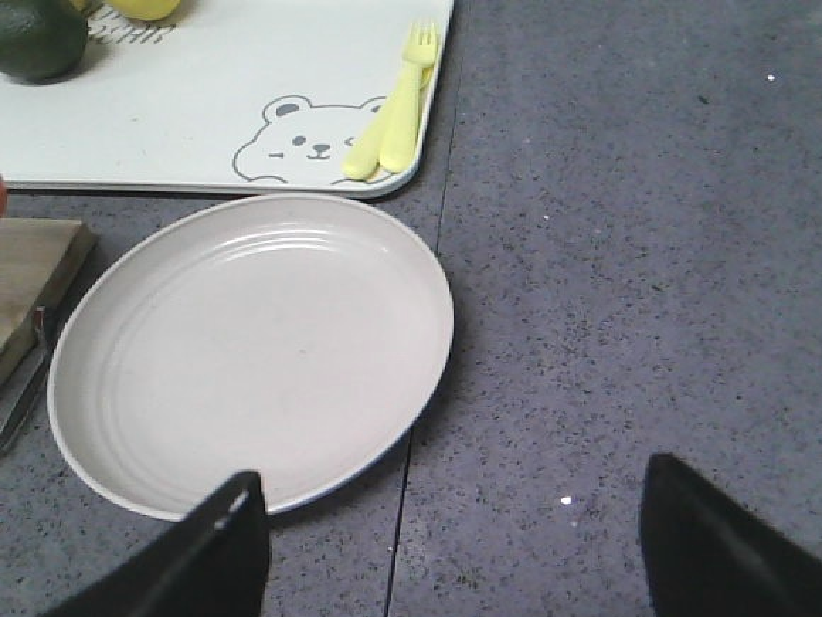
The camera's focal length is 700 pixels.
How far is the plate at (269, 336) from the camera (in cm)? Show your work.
Actual size ≈ 19.5 cm
Edges: (50, 369), (450, 341)
Apparent size = √((450 - 50)² + (369 - 341)²) = 401 px
Distance from the camera = focal length · actual size / apparent size = 700 · 19.5 / 401 = 34.0 cm
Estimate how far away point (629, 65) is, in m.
0.509
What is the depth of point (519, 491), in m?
0.310
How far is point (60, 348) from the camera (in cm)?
35.0
